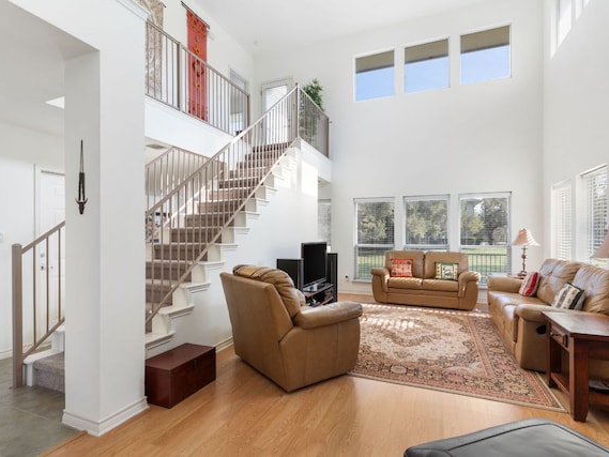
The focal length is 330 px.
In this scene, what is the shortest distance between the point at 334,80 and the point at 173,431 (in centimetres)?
710

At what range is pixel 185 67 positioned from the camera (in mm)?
5679

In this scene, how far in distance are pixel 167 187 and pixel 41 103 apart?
246 centimetres

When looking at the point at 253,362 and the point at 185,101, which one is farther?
the point at 185,101

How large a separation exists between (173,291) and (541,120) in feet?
21.6

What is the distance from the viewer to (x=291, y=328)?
2692 mm

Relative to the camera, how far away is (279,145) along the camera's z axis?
5.83 m

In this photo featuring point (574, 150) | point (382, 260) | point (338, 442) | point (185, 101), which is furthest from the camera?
point (382, 260)

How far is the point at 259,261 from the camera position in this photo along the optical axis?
446 cm

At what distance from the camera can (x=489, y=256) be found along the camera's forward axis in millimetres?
6182

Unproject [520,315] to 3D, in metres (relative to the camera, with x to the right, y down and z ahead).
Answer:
(2.00, 0.80, 3.04)

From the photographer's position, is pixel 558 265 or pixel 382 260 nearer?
pixel 558 265

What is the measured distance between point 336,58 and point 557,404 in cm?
713

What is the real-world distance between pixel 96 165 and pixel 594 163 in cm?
506

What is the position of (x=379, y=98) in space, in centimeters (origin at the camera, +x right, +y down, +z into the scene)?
(159, -274, 695)

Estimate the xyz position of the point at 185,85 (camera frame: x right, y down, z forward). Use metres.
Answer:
(-2.06, -2.49, 5.70)

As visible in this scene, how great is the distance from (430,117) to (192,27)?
4.88 m

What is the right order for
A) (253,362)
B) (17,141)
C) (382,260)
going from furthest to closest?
(382,260)
(17,141)
(253,362)

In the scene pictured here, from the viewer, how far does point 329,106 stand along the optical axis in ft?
24.1

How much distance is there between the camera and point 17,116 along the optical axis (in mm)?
3347

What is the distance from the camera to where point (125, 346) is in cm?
234

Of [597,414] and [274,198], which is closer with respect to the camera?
[597,414]

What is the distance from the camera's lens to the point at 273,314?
265 centimetres
